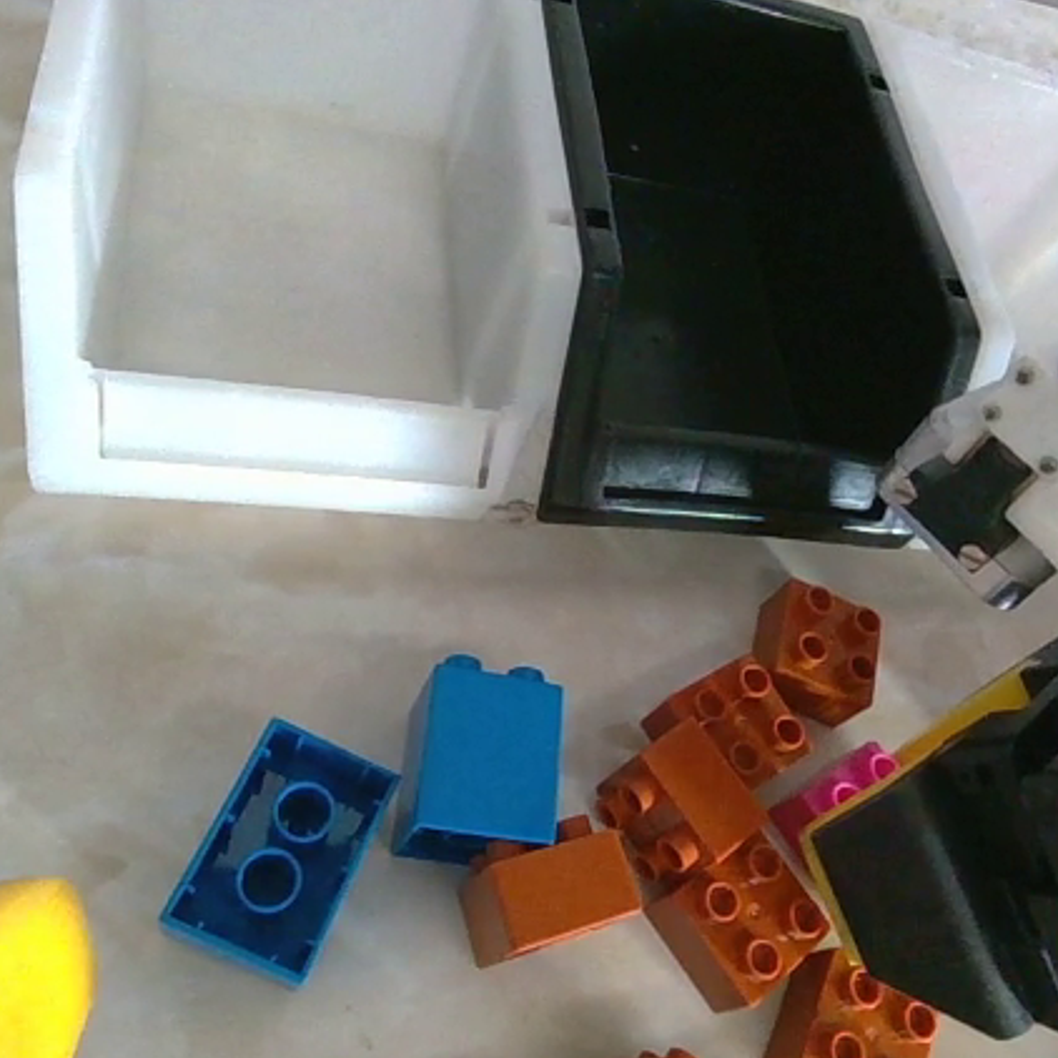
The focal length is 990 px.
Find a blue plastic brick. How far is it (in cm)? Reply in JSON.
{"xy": [485, 730], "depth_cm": 22.6}
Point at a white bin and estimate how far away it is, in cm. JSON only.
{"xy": [297, 236], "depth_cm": 31.2}
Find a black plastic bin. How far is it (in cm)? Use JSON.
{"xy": [775, 319], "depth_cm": 36.1}
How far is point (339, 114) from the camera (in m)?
0.337
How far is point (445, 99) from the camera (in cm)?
33.8
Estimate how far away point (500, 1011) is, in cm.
22.9
